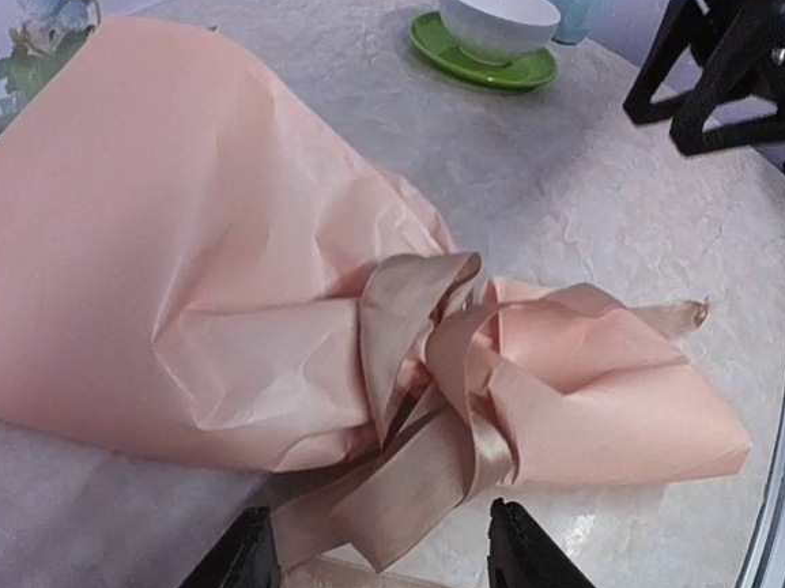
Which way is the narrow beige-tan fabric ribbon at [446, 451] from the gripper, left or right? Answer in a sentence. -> To bring the tool in line with the narrow beige-tan fabric ribbon at [446, 451], nudge it right.
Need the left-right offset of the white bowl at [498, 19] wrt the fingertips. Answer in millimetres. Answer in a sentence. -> In the left-right direction, the white bowl at [498, 19] is displaced from the claw by 102 millimetres to the right.
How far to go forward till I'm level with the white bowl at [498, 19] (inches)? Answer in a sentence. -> The approach-axis offset between the TCP and the white bowl at [498, 19] is 13.7 inches.
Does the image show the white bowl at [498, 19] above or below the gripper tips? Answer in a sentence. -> The white bowl at [498, 19] appears above the gripper tips in the image.
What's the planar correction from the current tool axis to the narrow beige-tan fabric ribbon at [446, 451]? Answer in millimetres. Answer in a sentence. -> The in-plane displacement from the gripper axis to the narrow beige-tan fabric ribbon at [446, 451] amounts to 21 millimetres to the right and 24 millimetres down.
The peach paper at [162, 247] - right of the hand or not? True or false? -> false
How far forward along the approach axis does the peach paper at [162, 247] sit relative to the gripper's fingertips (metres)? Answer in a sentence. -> The approach-axis offset between the TCP and the peach paper at [162, 247] is 0.075 metres.
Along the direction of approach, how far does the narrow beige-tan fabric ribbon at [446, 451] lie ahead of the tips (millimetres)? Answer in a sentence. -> Ignoring sideways offset, the narrow beige-tan fabric ribbon at [446, 451] is ahead of the fingertips along the gripper's pointing direction by 47 millimetres.
